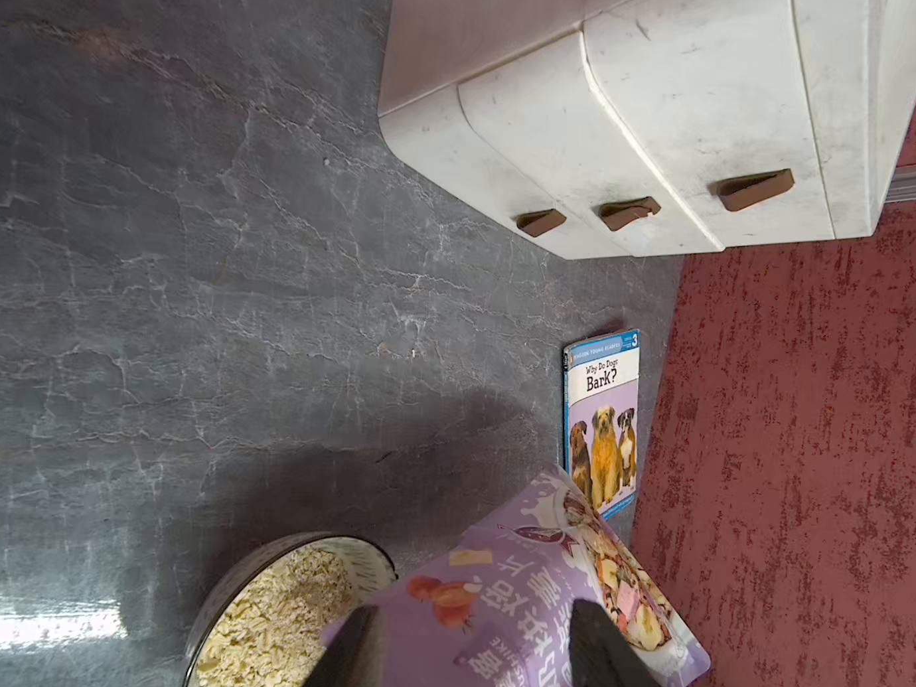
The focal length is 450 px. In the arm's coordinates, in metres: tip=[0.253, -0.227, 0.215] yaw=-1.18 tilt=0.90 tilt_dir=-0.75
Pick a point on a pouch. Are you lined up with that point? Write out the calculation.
Pouch: at (486, 638)
Where the gripper would land, going straight down: (175, 442)
Offset right in the picture ≈ 0.083 m
Offset up in the picture ≈ -0.083 m
Picture right, in the arm's axes = (cos(yaw), sin(yaw)) = (cos(-1.18), sin(-1.18)) = (0.381, -0.925)
Picture up, in the arm's axes = (-sin(yaw), cos(yaw)) = (0.925, 0.381)
Move = offset right * picture right + offset up * picture up = 0.083 * (0.381, -0.925) + (-0.083) * (0.925, 0.381) = (-0.045, -0.108) m
Goal = tip + move = (0.253, -0.227) + (-0.045, -0.108) = (0.208, -0.335) m
Length of the move = sqrt((-0.045)^2 + (-0.108)^2) = 0.117 m
Lined up (within 0.02 m)? 0.117 >= 0.02, so no
